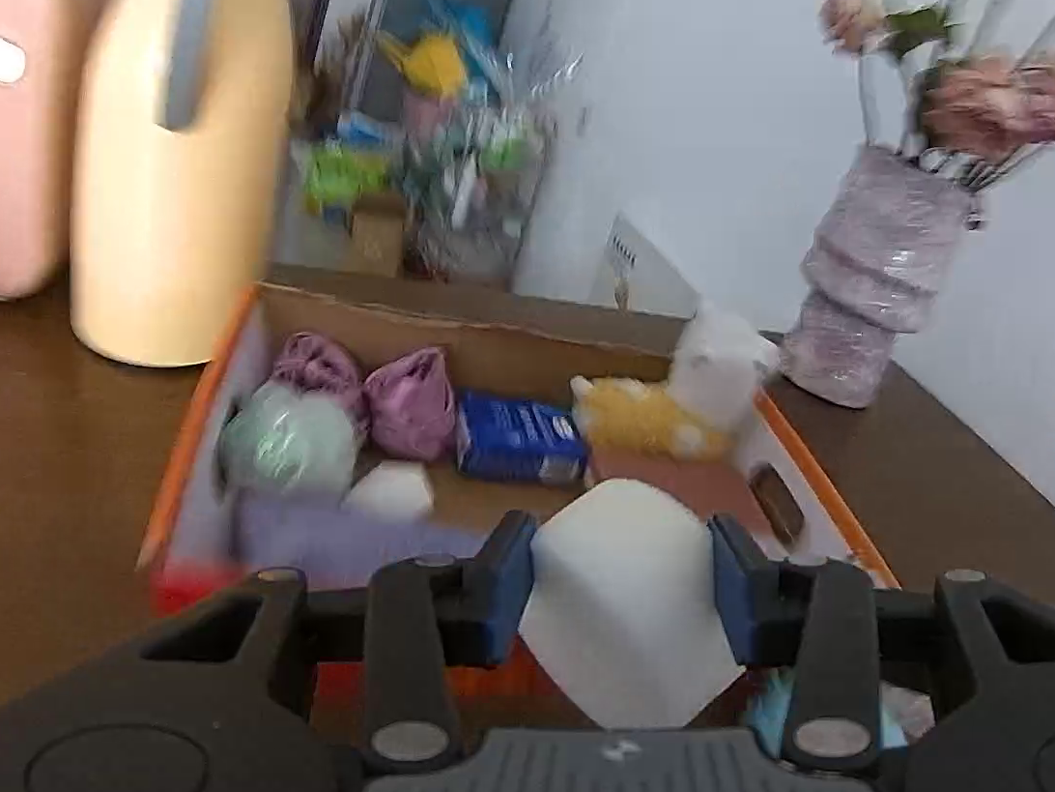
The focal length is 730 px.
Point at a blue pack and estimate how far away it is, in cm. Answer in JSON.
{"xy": [519, 436], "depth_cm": 41.8}
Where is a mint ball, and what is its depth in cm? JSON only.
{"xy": [292, 441], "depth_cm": 30.5}
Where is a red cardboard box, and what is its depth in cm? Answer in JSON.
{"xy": [190, 480], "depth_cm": 24.3}
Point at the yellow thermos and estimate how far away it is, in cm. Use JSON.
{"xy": [181, 170], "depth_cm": 33.9}
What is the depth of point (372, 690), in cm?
6.5
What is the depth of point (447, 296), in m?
0.61
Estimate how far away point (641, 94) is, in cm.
162.7
